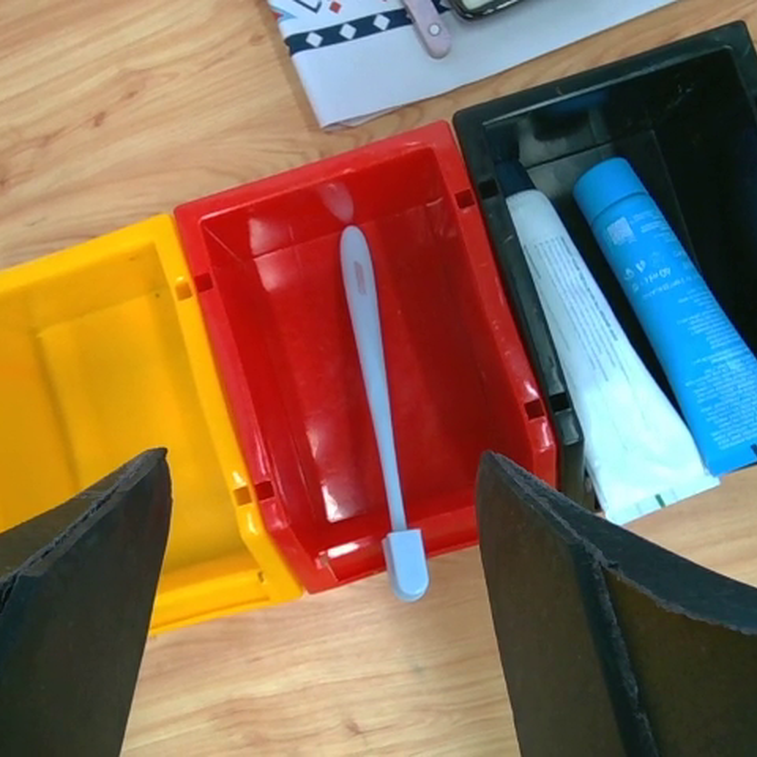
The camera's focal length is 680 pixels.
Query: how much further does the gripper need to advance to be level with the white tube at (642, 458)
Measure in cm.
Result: 7.7cm.
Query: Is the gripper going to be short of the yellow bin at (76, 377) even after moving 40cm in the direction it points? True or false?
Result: False.
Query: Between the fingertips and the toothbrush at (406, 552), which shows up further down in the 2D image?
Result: The toothbrush at (406, 552).
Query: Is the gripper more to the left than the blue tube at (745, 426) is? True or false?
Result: True.
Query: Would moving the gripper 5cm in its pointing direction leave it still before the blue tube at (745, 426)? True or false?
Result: True.
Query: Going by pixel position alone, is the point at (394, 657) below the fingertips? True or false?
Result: True.
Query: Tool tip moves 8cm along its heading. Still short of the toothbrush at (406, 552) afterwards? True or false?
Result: False.
